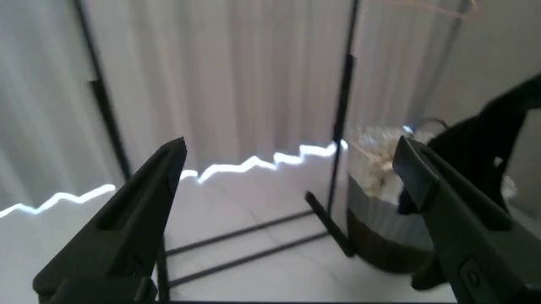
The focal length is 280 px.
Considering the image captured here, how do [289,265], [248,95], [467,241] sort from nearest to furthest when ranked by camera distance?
[467,241] < [289,265] < [248,95]

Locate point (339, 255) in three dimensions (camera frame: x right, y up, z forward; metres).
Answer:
(0.283, -0.412, 1.112)

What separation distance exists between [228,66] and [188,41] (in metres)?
0.216

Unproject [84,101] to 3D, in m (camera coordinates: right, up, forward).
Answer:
(-0.830, 0.234, 1.222)

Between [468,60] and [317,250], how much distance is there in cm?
135.7

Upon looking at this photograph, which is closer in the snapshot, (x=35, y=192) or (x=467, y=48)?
(x=35, y=192)

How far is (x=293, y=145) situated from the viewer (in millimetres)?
1706

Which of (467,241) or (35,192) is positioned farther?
(35,192)

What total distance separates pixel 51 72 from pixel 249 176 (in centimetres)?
101.8

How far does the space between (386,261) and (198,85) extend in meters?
1.130

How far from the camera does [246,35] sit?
1.314 m

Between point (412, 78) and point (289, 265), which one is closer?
point (289, 265)

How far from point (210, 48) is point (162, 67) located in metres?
0.235

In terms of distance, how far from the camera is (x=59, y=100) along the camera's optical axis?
46.76 inches

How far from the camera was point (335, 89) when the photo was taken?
63.28 inches

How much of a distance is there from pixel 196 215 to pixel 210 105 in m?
0.563

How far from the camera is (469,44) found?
4.977 ft

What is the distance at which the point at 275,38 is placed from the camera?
1361 mm

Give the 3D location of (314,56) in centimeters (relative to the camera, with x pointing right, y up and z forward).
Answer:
(23.9, 52.3, 147.0)

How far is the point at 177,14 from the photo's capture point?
1186 mm

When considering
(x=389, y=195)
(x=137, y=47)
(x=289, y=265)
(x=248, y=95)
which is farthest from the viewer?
(x=248, y=95)

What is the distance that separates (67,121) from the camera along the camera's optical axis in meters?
1.236

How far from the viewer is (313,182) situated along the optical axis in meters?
1.517
